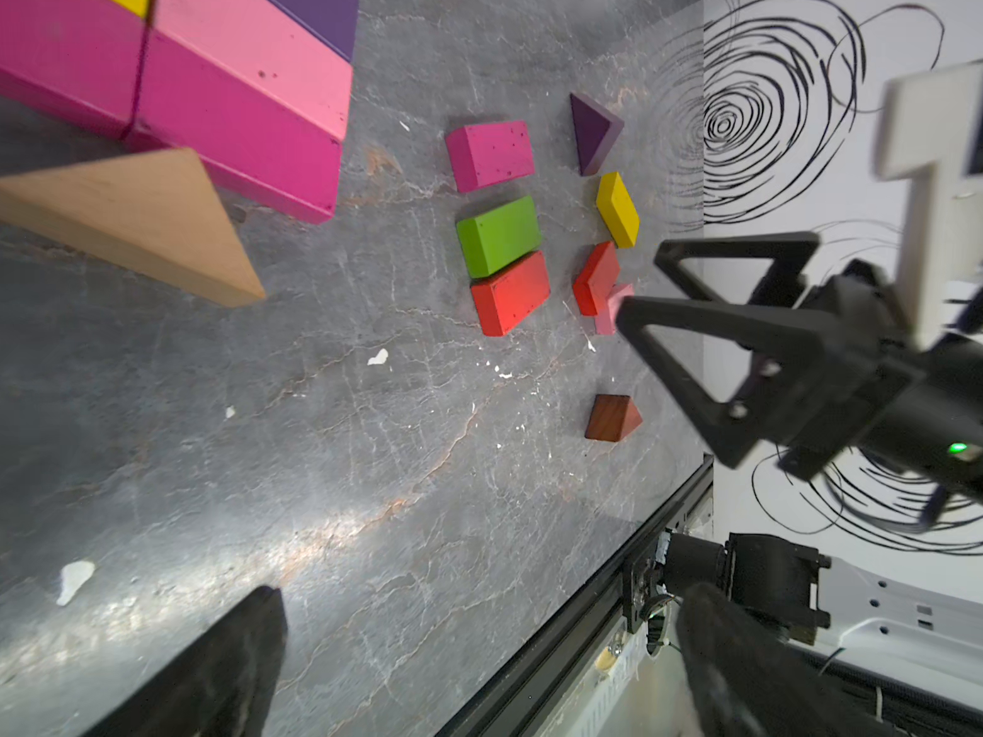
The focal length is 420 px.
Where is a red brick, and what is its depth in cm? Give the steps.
Position in the image: (514, 292)
Edges: (500, 271), (526, 317)
Span in the image = √((526 - 500)² + (317 - 271)²) = 53 px
Physical span ≈ 3.2 cm
Distance = focal length · physical span / span in the image = 420 · 3.2 / 53 = 25.4 cm
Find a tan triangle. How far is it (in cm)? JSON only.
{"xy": [136, 211], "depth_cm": 10.1}
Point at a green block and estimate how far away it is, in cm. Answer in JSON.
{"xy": [502, 235], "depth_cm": 23.8}
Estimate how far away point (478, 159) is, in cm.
22.0
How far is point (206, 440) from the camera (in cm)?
13.9
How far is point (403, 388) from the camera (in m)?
0.203
